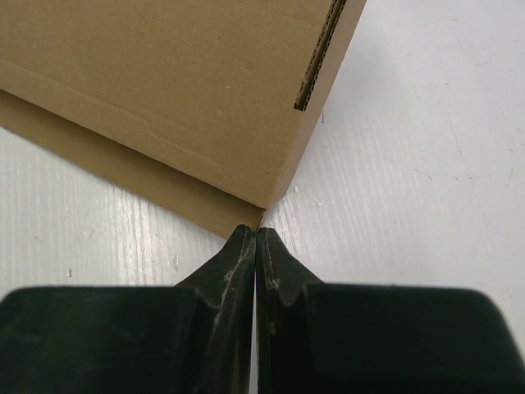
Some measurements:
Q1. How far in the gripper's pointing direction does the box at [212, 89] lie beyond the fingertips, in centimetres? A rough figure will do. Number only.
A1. 4

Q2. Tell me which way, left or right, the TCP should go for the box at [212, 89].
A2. left

